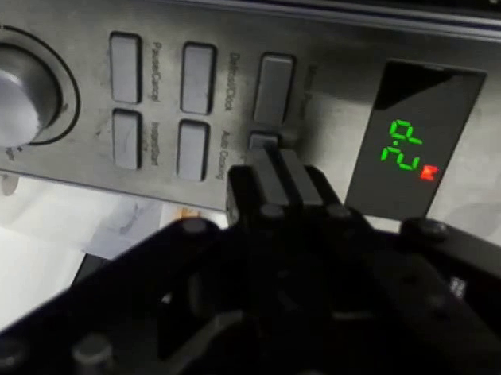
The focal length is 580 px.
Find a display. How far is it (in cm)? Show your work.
Location: (413, 144)
Opposite edges: (367, 126), (452, 152)
Size in the image = sqrt((452 - 367)^2 + (152 - 126)^2) = 89 px
Actual size: about 2.4 cm
Depth = focal length * actual size / size in the image = 580 * 2.4 / 89 = 15.6 cm
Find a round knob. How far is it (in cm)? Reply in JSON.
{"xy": [8, 95], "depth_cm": 17.4}
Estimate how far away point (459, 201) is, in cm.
16.7
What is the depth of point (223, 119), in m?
0.170
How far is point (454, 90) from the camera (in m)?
0.148
